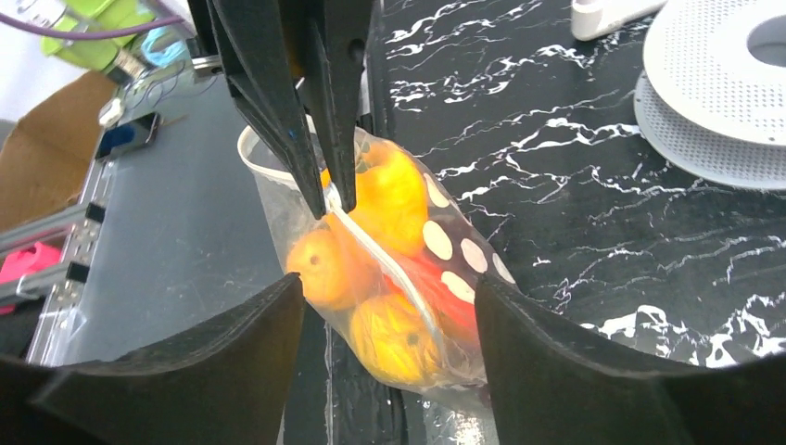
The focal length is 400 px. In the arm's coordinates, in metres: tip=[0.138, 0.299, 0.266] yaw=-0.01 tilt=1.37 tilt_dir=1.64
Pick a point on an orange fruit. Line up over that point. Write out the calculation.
Orange fruit: at (391, 342)
Spot straight below the gripper: (450, 333)
Error right in the image ≈ -0.036 m
Error up in the image ≈ -0.002 m
Image right, in the arm's axes = (cos(yaw), sin(yaw)) = (cos(-0.01), sin(-0.01)) = (1.000, -0.010)
Image up, in the arm's axes = (-sin(yaw), cos(yaw)) = (0.010, 1.000)
Move = error right × image right + error up × image up = -0.036 × (1.000, -0.010) + (-0.002) × (0.010, 1.000) = (-0.036, -0.002) m
Goal = tip + move = (0.138, 0.299) + (-0.036, -0.002) = (0.102, 0.297) m
Length of the move = √((-0.036)² + (-0.002)²) = 0.036 m
Lined up already (within 0.02 m)? 0.036 ≥ 0.02, so no
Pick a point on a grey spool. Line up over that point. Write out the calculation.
Grey spool: at (735, 162)
Spot straight below the gripper: (450, 333)
Error right in the image ≈ 0.233 m
Error up in the image ≈ 0.155 m
Image right, in the arm's axes = (cos(yaw), sin(yaw)) = (cos(-0.01), sin(-0.01)) = (1.000, -0.010)
Image up, in the arm's axes = (-sin(yaw), cos(yaw)) = (0.010, 1.000)
Move = error right × image right + error up × image up = 0.233 × (1.000, -0.010) + 0.155 × (0.010, 1.000) = (0.235, 0.153) m
Goal = tip + move = (0.138, 0.299) + (0.235, 0.153) = (0.373, 0.452) m
Length of the move = √(0.235² + 0.153²) = 0.280 m
Lined up already (within 0.02 m)? 0.280 ≥ 0.02, so no
